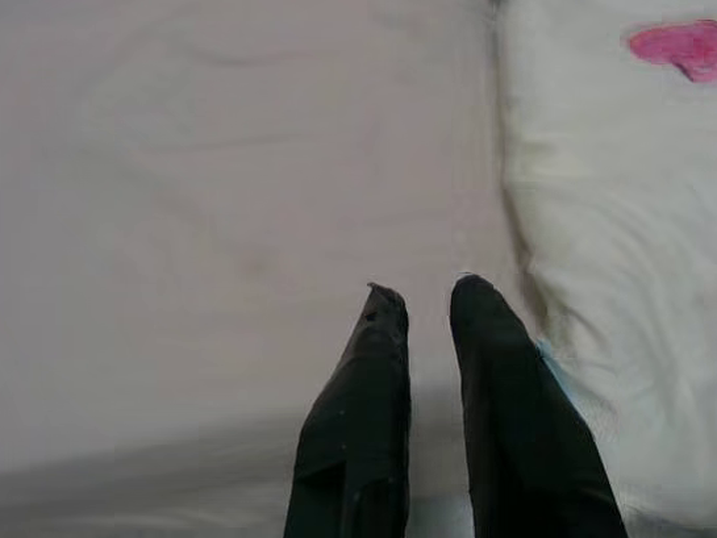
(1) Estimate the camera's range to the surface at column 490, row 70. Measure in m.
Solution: Approx. 0.445 meters.
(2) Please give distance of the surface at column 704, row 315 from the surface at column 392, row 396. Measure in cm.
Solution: Approx. 27.1 centimeters.
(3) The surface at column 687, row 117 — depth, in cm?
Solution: Approx. 33.1 centimeters.
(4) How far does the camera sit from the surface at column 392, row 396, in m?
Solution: Approx. 0.071 meters.
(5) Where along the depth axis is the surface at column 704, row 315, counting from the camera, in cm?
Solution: Approx. 27.8 centimeters.
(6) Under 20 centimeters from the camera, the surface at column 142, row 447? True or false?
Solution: False.
